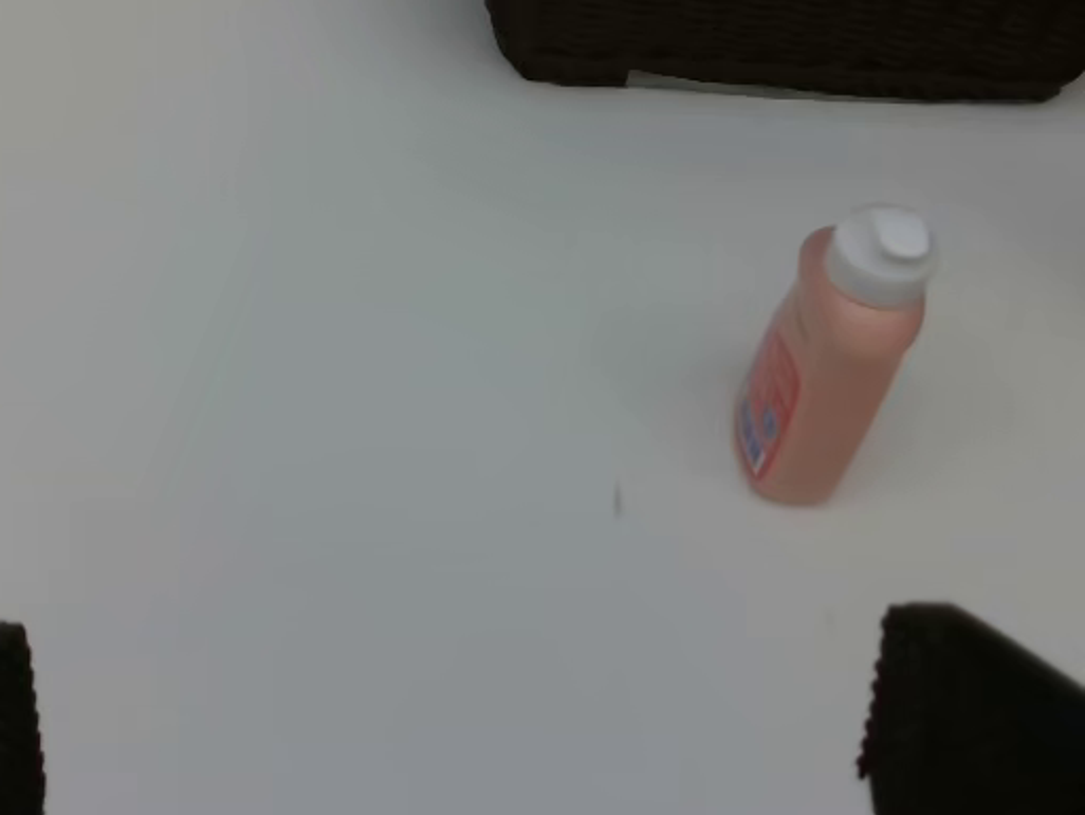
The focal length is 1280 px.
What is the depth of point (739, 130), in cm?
52.0
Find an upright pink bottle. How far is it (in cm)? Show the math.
Position in the image: (832, 375)
Endpoints: (769, 325), (893, 379)
Size in the image = √((893 − 769)² + (379 − 325)²) = 135 px
Real size ≈ 3.9 cm
Distance from the camera = focal length × real size / size in the image = 1280 × 3.9 / 135 = 37.0 cm
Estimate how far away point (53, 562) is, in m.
0.395
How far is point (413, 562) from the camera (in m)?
0.398
